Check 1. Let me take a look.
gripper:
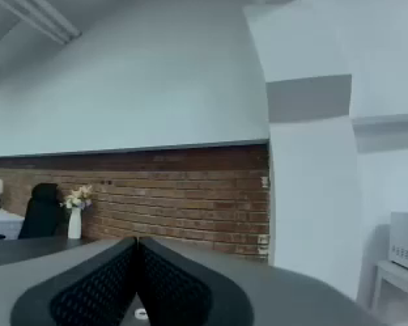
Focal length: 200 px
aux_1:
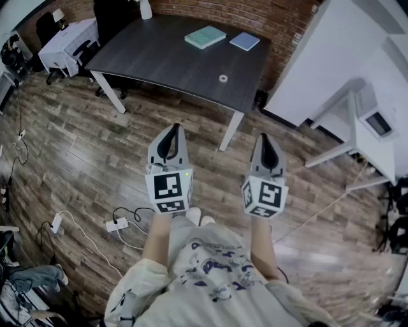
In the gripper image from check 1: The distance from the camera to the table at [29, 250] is 0.75 m.
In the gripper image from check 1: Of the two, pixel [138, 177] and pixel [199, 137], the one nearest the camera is pixel [199, 137].
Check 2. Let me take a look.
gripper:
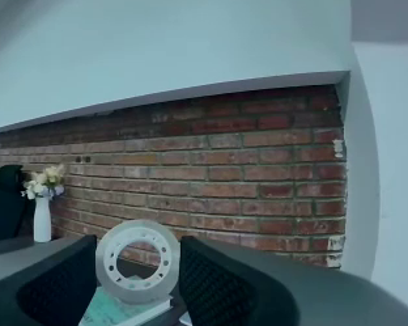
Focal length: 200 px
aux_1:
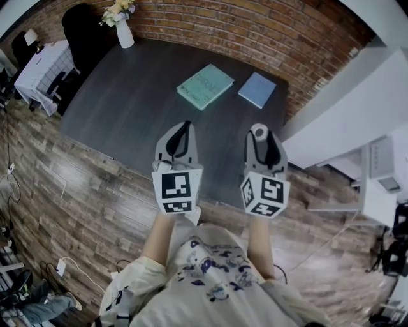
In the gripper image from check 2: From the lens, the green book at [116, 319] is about 0.37 m away.
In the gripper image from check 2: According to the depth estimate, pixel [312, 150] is 0.67 m from the camera.
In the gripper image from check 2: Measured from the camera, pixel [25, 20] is 0.93 m away.
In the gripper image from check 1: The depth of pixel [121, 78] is 1.32 m.
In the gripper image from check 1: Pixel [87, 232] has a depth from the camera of 1.30 m.
